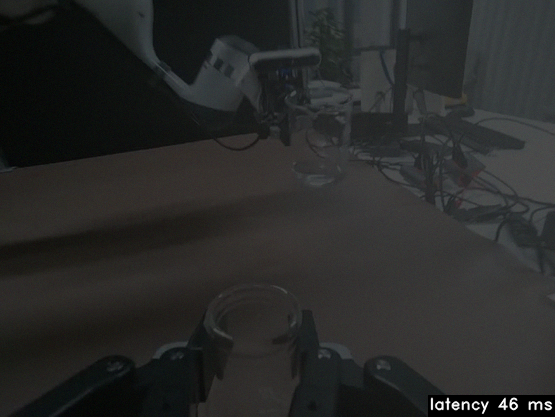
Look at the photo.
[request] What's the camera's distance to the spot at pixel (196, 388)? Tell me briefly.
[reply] 4.5 in from the camera.
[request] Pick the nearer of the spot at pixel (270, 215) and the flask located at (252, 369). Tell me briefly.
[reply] The nearer one is the flask located at (252, 369).
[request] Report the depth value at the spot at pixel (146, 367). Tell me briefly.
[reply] It's about 4.1 in away.
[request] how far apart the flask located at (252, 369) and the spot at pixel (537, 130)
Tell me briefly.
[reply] 47.6 in
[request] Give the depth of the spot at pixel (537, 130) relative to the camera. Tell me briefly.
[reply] 39.4 in, roughly.
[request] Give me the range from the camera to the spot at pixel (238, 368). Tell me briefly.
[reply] Roughly 5.2 in.
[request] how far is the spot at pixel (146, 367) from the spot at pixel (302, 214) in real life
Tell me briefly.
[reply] approx 22.7 in
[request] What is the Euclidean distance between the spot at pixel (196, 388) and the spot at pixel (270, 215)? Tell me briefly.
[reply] It comes to 22.4 in.
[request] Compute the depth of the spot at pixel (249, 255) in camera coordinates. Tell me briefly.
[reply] 21.8 in from the camera.
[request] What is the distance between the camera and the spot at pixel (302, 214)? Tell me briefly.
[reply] Close to 26.5 in.
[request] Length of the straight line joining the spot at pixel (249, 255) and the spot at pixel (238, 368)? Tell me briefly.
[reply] Estimated: 16.6 in.
